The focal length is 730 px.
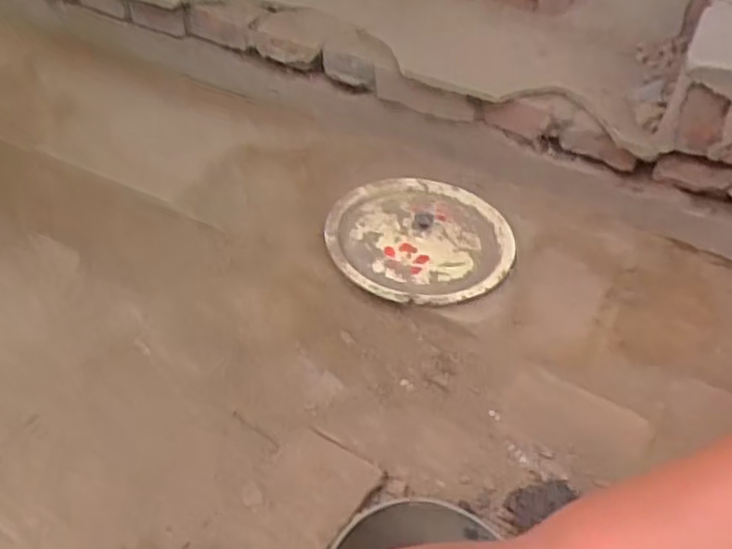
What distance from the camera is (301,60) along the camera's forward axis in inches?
49.62

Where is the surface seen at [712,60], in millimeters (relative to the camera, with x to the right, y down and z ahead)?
(425, -262, 898)

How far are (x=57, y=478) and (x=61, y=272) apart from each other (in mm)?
337

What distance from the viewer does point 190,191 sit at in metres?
1.125

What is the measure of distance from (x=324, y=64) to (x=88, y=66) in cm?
44.9

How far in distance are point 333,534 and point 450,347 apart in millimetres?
301

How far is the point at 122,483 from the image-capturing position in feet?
2.521

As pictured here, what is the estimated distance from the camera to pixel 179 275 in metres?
0.990

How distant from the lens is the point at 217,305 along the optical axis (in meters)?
0.962

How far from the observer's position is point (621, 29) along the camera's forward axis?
126.1 centimetres

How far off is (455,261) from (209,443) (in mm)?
410

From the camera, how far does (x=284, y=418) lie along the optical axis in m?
0.847

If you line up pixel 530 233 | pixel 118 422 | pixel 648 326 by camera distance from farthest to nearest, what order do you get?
pixel 530 233 → pixel 648 326 → pixel 118 422

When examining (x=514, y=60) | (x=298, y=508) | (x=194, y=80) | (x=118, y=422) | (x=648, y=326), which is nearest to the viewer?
(x=298, y=508)

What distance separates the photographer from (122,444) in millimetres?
808

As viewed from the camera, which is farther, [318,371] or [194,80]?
[194,80]

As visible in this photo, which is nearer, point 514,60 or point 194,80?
point 514,60

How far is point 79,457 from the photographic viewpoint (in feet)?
2.596

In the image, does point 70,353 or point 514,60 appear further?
point 514,60

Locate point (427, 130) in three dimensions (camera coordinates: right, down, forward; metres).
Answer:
(0.099, -0.233, 1.182)

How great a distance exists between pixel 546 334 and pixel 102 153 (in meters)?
0.744

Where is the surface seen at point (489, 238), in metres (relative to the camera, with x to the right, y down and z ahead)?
(0.178, -0.052, 1.057)

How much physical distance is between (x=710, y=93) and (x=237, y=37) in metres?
0.768
